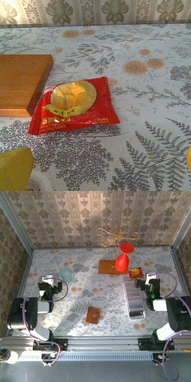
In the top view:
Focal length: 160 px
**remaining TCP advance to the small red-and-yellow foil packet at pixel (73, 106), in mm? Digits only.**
100

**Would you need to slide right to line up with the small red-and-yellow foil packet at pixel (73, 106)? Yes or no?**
no

